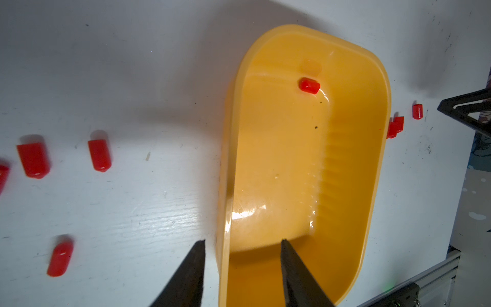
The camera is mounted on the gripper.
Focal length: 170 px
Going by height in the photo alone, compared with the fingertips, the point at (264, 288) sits lower.
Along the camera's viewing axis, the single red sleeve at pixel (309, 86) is 19 cm out.
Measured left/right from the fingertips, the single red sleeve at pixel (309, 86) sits 7 cm right.
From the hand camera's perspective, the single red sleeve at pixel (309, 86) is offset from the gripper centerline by 6 cm up.
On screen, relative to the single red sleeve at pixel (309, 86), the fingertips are lower.
